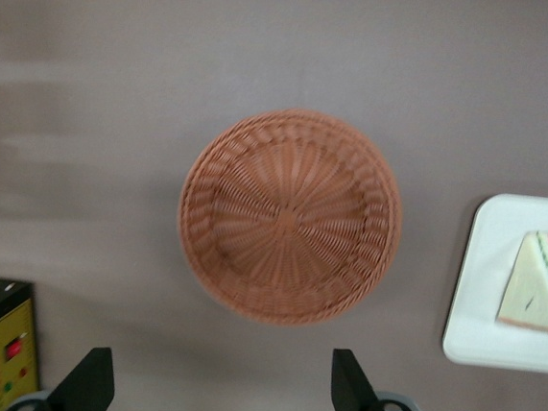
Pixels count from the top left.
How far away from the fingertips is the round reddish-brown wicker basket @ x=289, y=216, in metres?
approx 0.384 metres
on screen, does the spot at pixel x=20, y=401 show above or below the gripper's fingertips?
below
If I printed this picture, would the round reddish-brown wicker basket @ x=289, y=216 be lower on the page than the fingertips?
no
